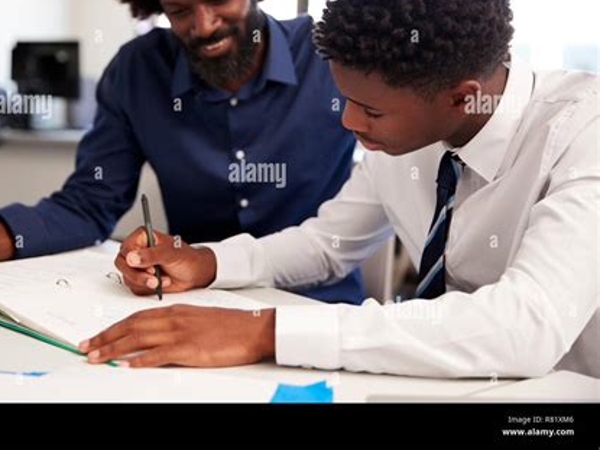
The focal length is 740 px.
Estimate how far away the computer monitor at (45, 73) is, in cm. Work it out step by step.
Edge pixels: (10, 70), (79, 70)
Actual size ~ 32.9 cm
Apparent size = 79 - 10 = 69 px
Depth = focal length * actual size / apparent size = 740 * 32.9 / 69 = 352.8 cm
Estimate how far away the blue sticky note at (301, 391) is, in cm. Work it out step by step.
Edge pixels: (274, 391), (333, 391)
Actual size ~ 5.9 cm
Apparent size = 333 - 274 = 59 px
Depth = focal length * actual size / apparent size = 740 * 5.9 / 59 = 74.0 cm
